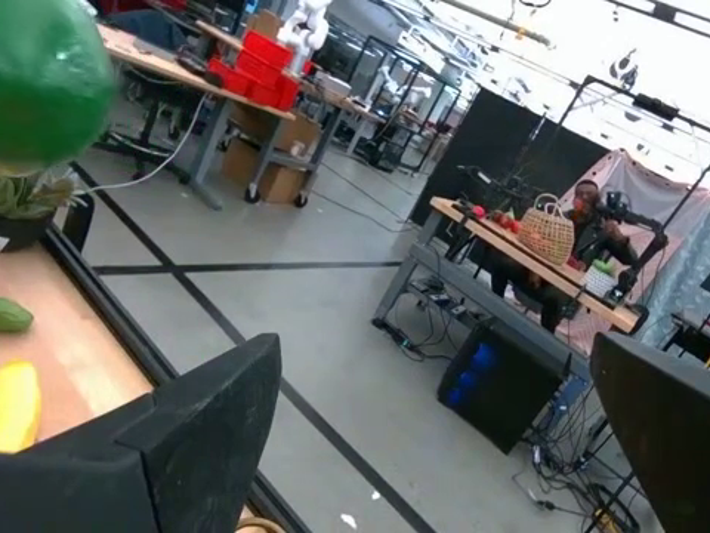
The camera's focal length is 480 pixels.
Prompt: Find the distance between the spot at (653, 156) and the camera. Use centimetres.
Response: The distance from the camera to the spot at (653, 156) is 309 centimetres.

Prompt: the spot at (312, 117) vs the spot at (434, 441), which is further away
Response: Comparing the spot at (312, 117) with the spot at (434, 441), the object at greater depth is the spot at (312, 117).

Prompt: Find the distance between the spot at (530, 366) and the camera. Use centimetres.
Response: In this image, the depth of the spot at (530, 366) is roughly 220 centimetres.

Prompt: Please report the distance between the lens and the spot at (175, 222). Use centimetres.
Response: In camera coordinates, the spot at (175, 222) has a depth of 280 centimetres.

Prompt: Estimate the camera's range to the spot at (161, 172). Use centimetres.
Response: Looking through the camera, the spot at (161, 172) is about 335 centimetres away.

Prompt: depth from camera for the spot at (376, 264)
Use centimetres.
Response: The z-distance from the camera to the spot at (376, 264) is 378 centimetres.

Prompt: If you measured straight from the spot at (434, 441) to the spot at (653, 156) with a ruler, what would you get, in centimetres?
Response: Going straight from the spot at (434, 441) to the spot at (653, 156) covers 248 centimetres.

